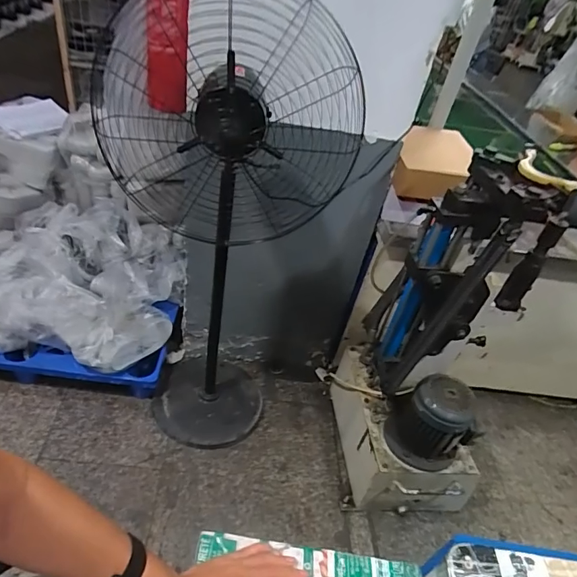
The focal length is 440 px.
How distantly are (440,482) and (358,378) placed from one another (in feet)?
1.339

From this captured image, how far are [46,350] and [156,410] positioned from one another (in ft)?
1.430

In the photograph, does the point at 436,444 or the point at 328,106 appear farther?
the point at 436,444

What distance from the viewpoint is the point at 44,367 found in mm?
1480

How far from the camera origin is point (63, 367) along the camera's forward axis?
1483 mm

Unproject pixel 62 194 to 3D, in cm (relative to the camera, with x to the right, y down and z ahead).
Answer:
(-101.9, -41.4, 197.4)

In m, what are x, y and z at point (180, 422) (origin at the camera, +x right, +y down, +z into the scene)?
(-0.389, 0.484, 1.516)

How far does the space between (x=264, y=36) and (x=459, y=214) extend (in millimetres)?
542

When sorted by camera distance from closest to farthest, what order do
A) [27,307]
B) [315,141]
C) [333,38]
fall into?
[333,38]
[315,141]
[27,307]

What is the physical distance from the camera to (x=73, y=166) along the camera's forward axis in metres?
1.920

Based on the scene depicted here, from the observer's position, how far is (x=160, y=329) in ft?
5.337

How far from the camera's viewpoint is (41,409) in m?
1.472

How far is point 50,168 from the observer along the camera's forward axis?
6.302ft

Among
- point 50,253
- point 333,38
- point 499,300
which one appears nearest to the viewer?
point 333,38

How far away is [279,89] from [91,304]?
1024mm

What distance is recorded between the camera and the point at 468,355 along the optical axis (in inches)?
69.36

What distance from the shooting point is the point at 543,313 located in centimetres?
159.6

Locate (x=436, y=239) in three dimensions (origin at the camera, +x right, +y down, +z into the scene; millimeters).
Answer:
(349, -110, 1100)

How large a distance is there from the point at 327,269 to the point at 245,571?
1.212 meters

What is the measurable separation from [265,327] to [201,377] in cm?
32.2

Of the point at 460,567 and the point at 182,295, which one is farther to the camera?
the point at 182,295

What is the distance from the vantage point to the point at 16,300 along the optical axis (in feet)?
4.802
